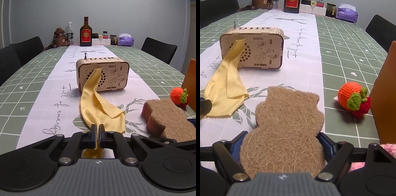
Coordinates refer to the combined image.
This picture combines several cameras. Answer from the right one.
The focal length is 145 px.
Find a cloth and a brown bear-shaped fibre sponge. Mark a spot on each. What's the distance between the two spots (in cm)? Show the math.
Cloth: at (227, 86), depth ≈ 21.2 cm
Brown bear-shaped fibre sponge: at (286, 125), depth ≈ 13.1 cm
Offset in the image plane ≈ 9.8 cm
Depth offset = 21.2 - 13.1 = 8.1 cm
Total distance = √(offset in the image plane² + depth offset²) = √(9.8² + 8.1²) = 12.7 cm
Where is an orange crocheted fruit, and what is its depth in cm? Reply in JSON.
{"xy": [353, 96], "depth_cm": 17.3}
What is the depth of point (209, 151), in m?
0.082
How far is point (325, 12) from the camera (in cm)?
80.9
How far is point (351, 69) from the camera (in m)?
0.300
